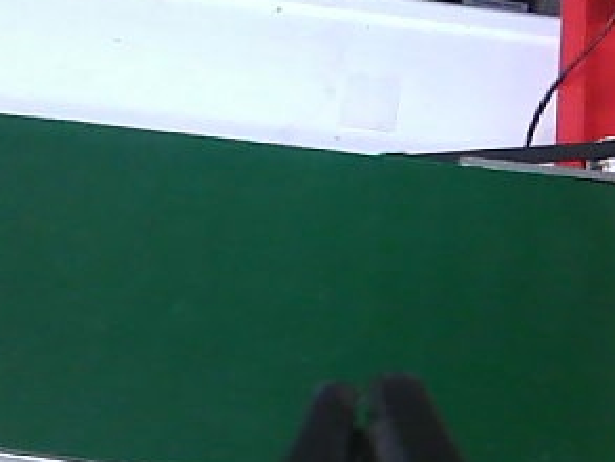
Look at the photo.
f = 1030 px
- What is the true 3D distance from the point at (99, 265) to the point at (544, 418), in mm? Roughly is fine. Digits only.
= 173
- Straight-line distance, the point at (286, 232) to the point at (504, 376), in mm? Roughly is fine. Digits only.
= 101
- Say whether the point at (313, 429) sits closer to the lens than the point at (99, 265) does. True or false?
= true
- 200 millimeters: is the point at (544, 418) farther than that from the camera? True or false?
= true
- In this picture, how far from the camera is the point at (504, 376), in mm? Roughly is fine. Digits only.
= 369
- Is the point at (286, 232) out past 200 millimeters from the camera? True or false?
= true
